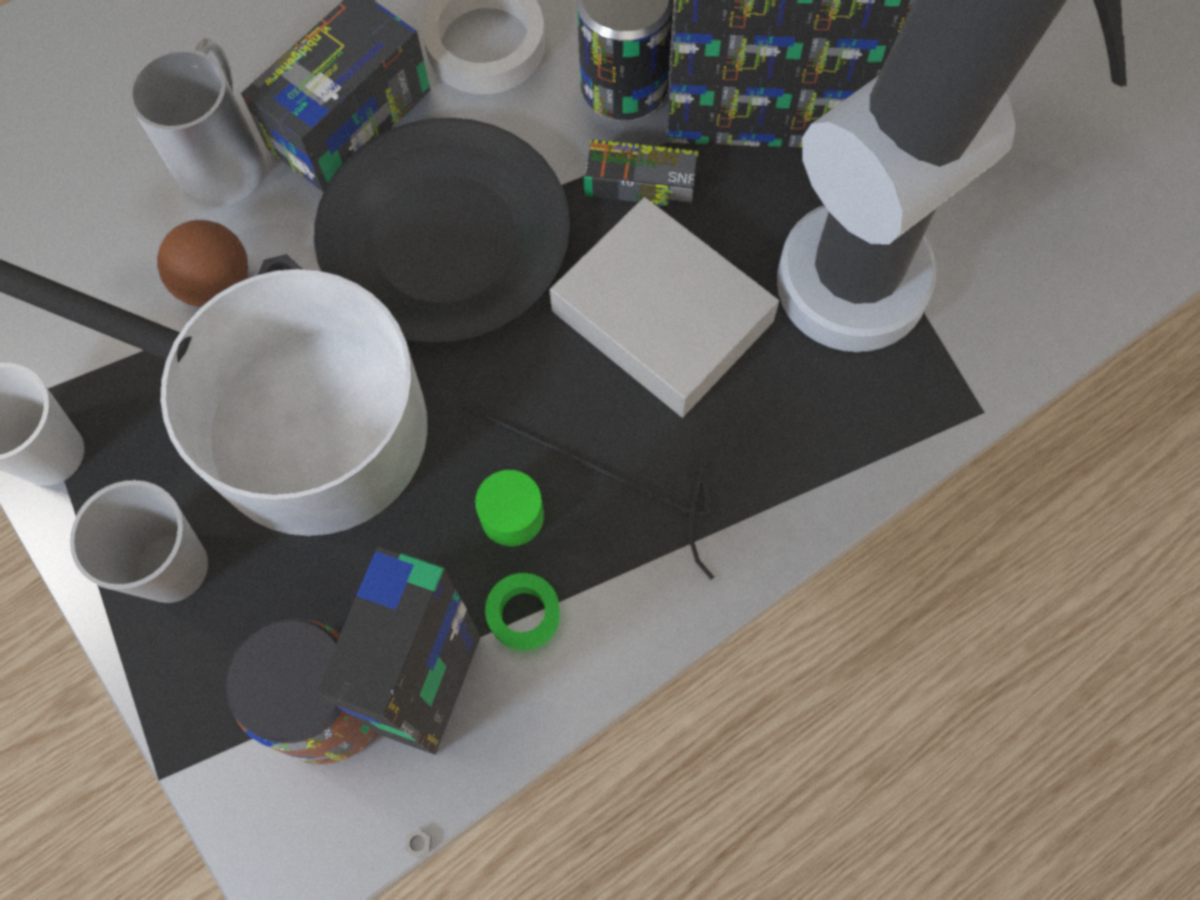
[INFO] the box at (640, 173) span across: 0.045 m
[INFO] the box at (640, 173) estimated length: 0.085 m
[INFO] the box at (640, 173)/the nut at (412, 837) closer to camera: The nut
